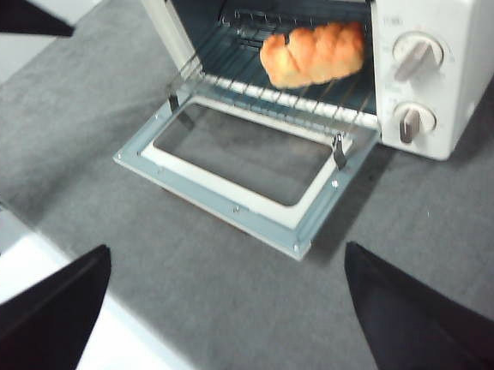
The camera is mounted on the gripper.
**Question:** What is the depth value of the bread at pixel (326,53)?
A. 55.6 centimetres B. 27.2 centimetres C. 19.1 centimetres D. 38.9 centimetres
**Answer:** D

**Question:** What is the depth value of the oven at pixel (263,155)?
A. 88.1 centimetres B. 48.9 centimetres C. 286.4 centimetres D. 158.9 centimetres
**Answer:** B

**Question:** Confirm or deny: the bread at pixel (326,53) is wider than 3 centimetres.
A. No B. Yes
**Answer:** B

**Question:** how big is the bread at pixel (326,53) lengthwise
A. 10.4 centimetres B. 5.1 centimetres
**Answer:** A

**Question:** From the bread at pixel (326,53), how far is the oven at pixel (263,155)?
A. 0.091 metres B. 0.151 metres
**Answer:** B

